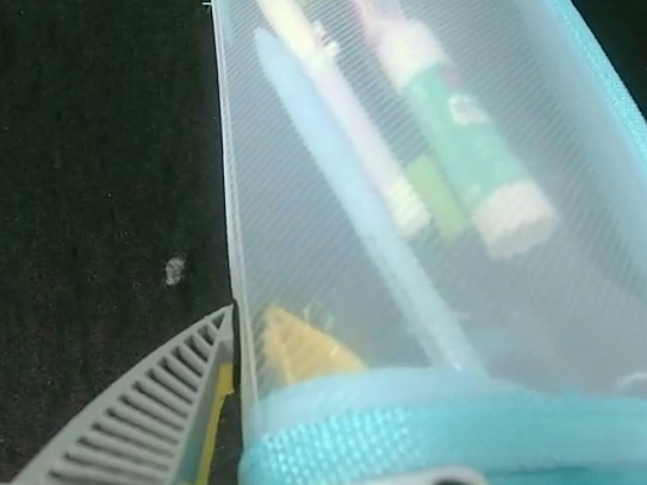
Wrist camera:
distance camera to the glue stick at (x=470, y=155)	18.5 cm
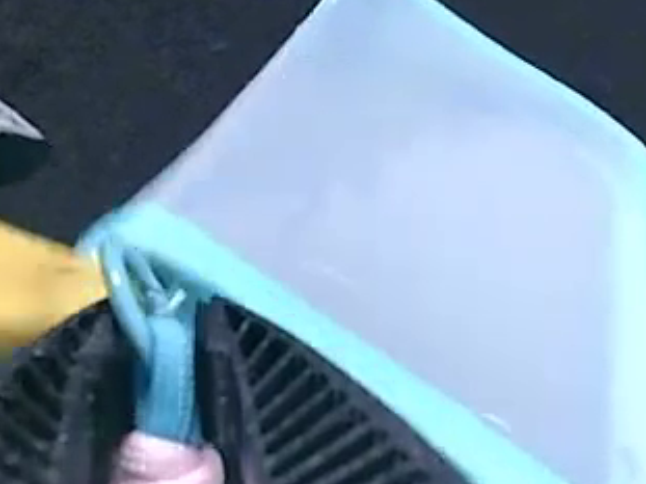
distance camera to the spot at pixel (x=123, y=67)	30.9 cm
